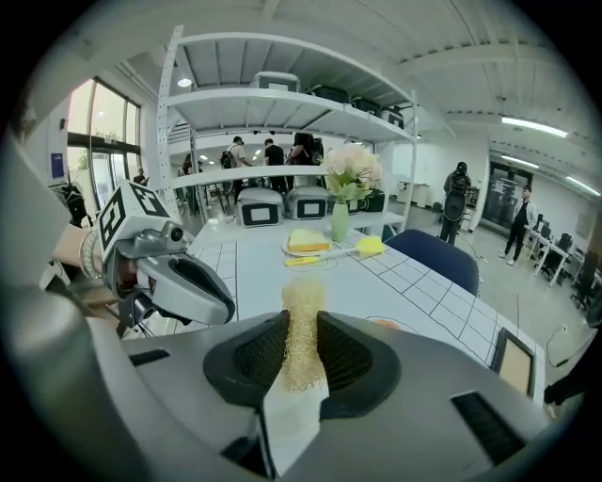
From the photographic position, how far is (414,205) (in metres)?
3.76

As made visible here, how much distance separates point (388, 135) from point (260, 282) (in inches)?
63.27

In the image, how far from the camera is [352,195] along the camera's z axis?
374 mm

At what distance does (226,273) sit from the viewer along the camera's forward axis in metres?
0.32

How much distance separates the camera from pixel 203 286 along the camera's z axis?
14.8 cm

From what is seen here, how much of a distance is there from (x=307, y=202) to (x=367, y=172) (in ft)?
2.49

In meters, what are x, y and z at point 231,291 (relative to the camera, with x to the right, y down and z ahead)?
(-0.151, 0.102, 0.269)

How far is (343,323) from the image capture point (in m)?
0.09

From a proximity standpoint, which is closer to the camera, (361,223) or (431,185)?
(361,223)

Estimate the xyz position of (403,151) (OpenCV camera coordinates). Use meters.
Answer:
(2.808, -2.597, 3.142)

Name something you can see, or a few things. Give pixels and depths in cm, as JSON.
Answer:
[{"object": "plate", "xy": [290, 249], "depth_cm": 37.9}, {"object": "yellow long-handled brush", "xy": [357, 248], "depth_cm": 37.6}]

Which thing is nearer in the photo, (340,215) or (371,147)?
(340,215)

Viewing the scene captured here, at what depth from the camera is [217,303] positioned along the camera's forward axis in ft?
0.38

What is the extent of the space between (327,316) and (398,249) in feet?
1.45

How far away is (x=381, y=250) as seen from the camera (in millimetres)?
376

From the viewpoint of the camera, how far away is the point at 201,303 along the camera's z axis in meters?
0.11

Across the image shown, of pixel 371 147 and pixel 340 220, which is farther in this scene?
pixel 371 147

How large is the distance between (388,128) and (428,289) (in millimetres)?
1275
